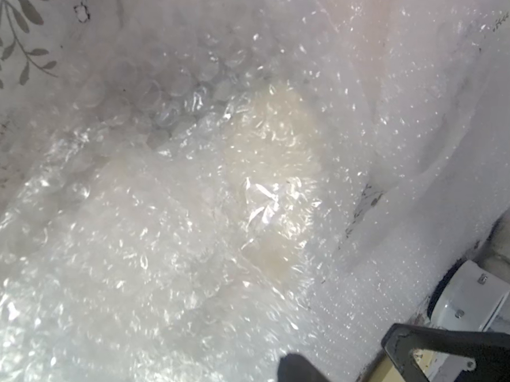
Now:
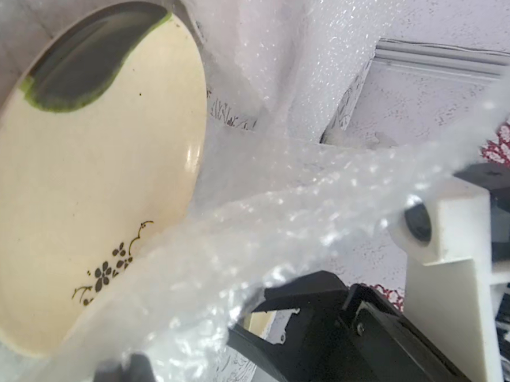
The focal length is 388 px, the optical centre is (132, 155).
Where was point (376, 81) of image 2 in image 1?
out of view
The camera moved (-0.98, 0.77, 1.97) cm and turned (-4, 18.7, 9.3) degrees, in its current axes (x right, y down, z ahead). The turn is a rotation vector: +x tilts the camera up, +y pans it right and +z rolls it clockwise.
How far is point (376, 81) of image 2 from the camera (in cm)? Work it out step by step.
In image 1: out of view, so can't triangulate
Depth: about 83.3 cm
